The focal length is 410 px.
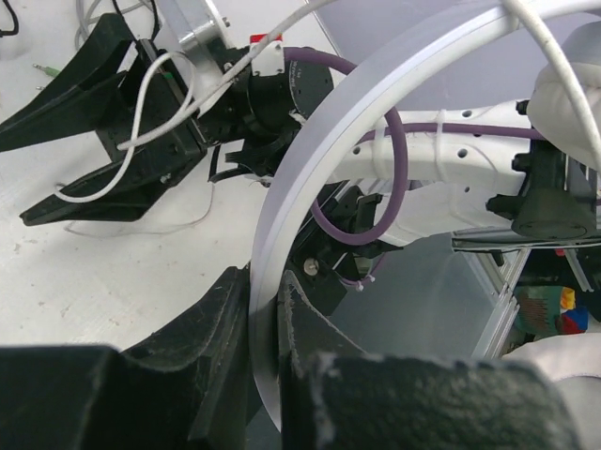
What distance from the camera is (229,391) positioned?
70mm

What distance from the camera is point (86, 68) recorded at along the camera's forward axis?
25.3cm

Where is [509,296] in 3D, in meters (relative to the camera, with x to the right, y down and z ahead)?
(0.523, 0.181, 1.044)

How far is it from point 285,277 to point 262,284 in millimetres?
18

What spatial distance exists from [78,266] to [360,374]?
0.512 m

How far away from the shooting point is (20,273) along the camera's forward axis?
43.0cm

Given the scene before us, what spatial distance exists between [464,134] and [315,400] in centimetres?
34.5

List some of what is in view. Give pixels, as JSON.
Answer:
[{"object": "thin white cable", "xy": [191, 93]}]

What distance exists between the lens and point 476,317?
3.128 feet

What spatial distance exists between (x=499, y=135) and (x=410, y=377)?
342mm

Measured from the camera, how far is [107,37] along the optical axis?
245mm

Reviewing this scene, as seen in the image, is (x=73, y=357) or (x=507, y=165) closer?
(x=73, y=357)

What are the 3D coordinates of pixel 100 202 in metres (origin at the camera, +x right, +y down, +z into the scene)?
(-0.143, -0.016, 0.282)

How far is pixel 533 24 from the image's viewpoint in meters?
0.091

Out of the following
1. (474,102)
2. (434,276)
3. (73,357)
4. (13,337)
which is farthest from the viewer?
(434,276)

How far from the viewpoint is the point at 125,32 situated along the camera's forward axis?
0.247 metres

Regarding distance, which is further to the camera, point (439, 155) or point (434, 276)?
point (434, 276)

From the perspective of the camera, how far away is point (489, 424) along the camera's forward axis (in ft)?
0.102
